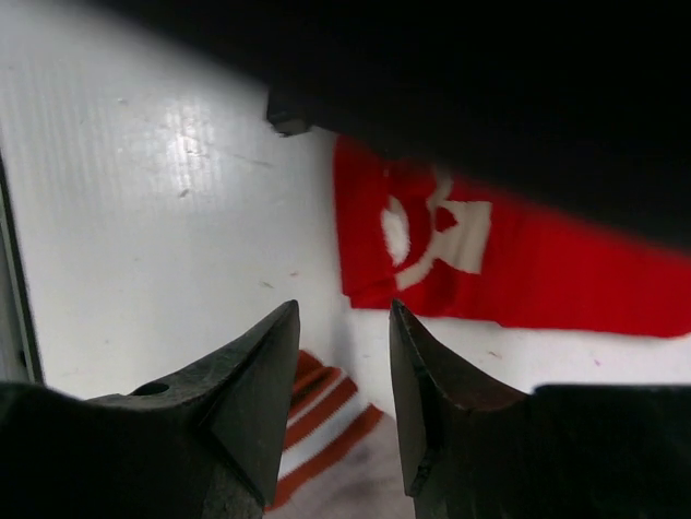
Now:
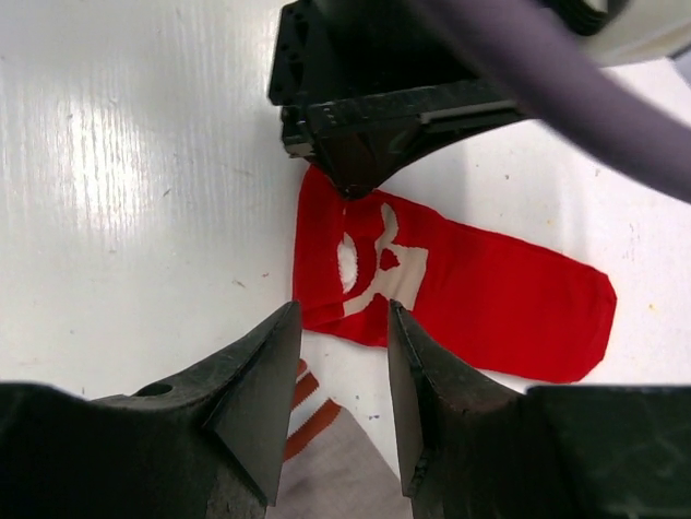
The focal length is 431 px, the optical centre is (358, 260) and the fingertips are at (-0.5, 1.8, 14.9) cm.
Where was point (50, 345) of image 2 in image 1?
[88, 356]
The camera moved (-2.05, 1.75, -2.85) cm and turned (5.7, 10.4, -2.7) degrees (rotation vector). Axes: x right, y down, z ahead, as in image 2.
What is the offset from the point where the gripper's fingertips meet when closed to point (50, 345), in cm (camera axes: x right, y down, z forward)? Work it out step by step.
In image 1: (88, 356)
Lens distortion: small
Corrected for the turn = (88, 356) rotated by (-5.7, -10.4, 2.7) degrees = (-54, 403)
Parallax in x = -54 - 50 = -104 px
Pixels from centre = -54 - 358 = -412 px
Depth = (focal length * move right - pixels from centre * move ahead) / parallax = (431 * (-2.05) - (-412) * (-2.85)) / (-104) = (-883.55 - 1174.2) / (-104) = -2057.75 / (-104) = 19.8 cm
Right of the camera ≈ -14.4 cm
Down from the camera ≈ 4.0 cm
From the fingertips = (right, down, depth) - fingertips = (-14.4, 4.0, 19.8) - (-0.5, 1.8, 14.9) = (-13.9, 2.2, 4.9) cm
Between the fingers? no
